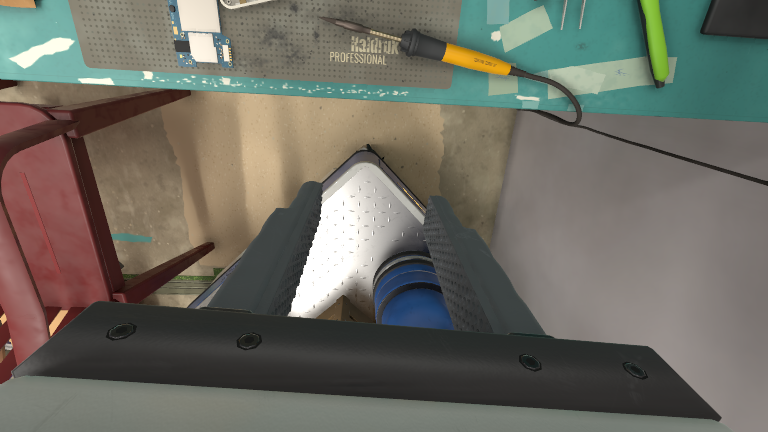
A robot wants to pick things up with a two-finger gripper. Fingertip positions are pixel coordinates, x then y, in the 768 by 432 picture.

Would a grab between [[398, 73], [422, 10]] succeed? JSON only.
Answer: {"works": true}

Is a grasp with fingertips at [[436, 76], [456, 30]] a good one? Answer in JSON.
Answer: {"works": true}

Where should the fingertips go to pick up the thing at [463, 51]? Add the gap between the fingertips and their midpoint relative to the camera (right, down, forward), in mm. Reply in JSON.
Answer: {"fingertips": [[458, 81], [475, 35]], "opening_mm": 36, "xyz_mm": [69, -131, 288]}

